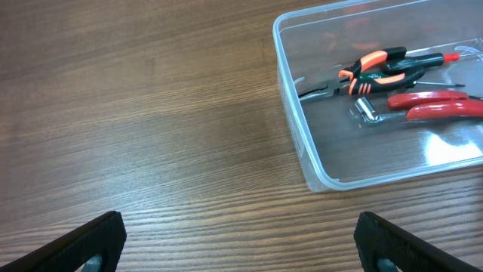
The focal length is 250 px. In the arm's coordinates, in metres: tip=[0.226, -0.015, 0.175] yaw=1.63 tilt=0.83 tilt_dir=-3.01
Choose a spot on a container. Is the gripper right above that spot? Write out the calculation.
Container: at (356, 155)
Spot straight below the gripper: (254, 229)
Gap right in the image ~ 0.122 m
Gap up in the image ~ 0.084 m
Image right, in the arm's axes = (cos(yaw), sin(yaw)) = (cos(1.63), sin(1.63)) = (-0.059, 0.998)
Image up, in the arm's axes = (-sin(yaw), cos(yaw)) = (-0.998, -0.059)
Move = gap right * image right + gap up * image up = 0.122 * (-0.059, 0.998) + 0.084 * (-0.998, -0.059) = (-0.091, 0.117) m
Target = tip + move = (0.226, -0.015) + (-0.091, 0.117) = (0.135, 0.102) m
Distance to move = sqrt((-0.091)**2 + 0.117**2) = 0.148 m
Lined up (within 0.02 m)? 0.148 >= 0.02, so no
